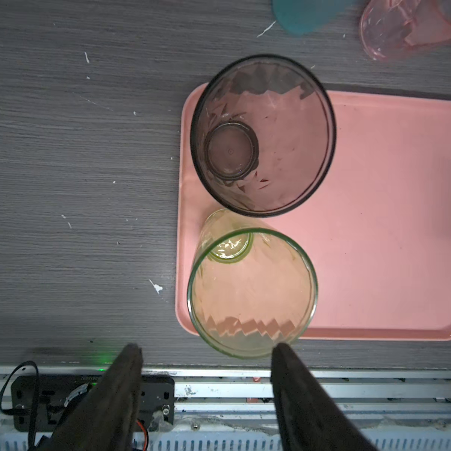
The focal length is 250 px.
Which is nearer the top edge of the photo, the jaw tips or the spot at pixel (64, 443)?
The jaw tips
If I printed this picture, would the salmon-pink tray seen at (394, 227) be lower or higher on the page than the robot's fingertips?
Higher
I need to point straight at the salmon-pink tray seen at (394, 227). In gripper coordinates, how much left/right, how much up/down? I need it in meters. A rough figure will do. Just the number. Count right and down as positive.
0.23, 0.06
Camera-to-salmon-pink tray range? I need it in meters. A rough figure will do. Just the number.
0.31
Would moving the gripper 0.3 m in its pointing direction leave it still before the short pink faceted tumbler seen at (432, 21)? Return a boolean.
False
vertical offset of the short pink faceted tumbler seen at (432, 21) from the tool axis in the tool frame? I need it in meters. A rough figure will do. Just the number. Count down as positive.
-0.13
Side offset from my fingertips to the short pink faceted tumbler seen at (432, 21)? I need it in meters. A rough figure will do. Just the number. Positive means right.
0.18
